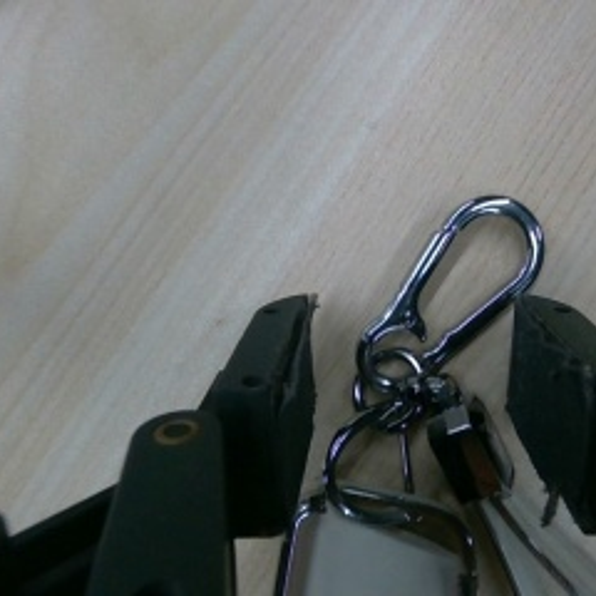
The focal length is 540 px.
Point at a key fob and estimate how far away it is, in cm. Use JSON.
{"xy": [343, 555], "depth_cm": 10.1}
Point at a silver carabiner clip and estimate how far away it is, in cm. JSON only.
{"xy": [401, 319], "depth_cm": 11.2}
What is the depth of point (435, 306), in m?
0.114
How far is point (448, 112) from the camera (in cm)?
11.7
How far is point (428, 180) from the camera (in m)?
0.117
